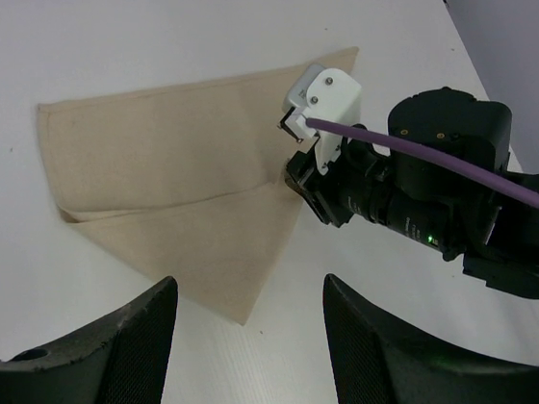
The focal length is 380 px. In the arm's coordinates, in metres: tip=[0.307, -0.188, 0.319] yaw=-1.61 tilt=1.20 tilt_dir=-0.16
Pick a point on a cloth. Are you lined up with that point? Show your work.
Cloth: pixel (163, 173)
Spot straight below the gripper: (173, 325)
Error right in the image ≈ -0.023 m
Error up in the image ≈ 0.183 m
Image right, in the arm's axes = (cos(yaw), sin(yaw)) = (cos(-1.61), sin(-1.61)) = (-0.039, -0.999)
Image up, in the arm's axes = (-sin(yaw), cos(yaw)) = (0.999, -0.039)
Move = error right * image right + error up * image up = -0.023 * (-0.039, -0.999) + 0.183 * (0.999, -0.039) = (0.184, 0.016) m
New position = tip + move = (0.307, -0.188) + (0.184, 0.016) = (0.491, -0.172) m
Distance to move = sqrt(0.184^2 + 0.016^2) = 0.185 m
Lined up (within 0.02 m)? 0.185 >= 0.02, so no
